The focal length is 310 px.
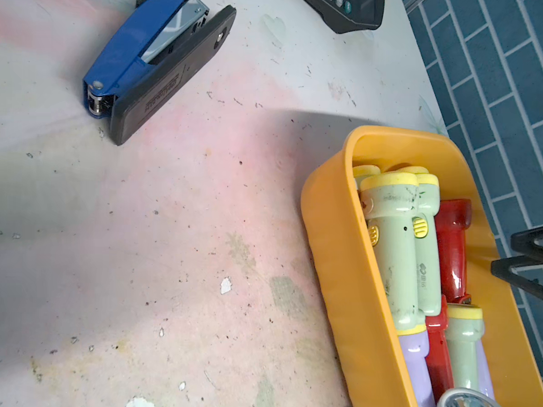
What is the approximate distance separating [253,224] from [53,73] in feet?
0.579

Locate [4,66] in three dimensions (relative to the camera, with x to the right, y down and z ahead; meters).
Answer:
(-0.164, -0.079, 0.177)

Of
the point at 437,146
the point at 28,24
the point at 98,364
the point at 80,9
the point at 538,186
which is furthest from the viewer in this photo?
the point at 538,186

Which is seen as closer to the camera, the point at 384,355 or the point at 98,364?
the point at 98,364

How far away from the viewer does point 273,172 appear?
30.0 centimetres

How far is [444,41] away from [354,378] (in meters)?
0.640

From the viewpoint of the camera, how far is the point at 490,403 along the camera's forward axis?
0.271 metres

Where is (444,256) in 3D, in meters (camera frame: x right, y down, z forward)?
(0.196, 0.060, 0.378)

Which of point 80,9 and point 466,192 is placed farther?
point 466,192

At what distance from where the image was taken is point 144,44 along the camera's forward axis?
0.711 ft

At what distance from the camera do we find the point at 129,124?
199mm

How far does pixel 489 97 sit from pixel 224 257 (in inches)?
24.04

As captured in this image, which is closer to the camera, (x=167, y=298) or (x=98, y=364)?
(x=98, y=364)

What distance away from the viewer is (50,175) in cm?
17.5

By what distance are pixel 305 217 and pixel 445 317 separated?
17.0 centimetres

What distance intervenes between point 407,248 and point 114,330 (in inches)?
9.03

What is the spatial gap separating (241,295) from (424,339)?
175 mm

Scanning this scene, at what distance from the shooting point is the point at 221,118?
0.915 ft

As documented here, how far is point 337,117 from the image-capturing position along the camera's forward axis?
1.316 feet

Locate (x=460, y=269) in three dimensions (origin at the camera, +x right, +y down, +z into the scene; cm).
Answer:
(21.3, 7.4, 37.9)

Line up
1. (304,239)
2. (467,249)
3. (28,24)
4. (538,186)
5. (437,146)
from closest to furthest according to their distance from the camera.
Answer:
(28,24) < (304,239) < (437,146) < (467,249) < (538,186)

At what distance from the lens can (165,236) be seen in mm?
210

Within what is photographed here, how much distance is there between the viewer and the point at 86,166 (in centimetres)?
19.0
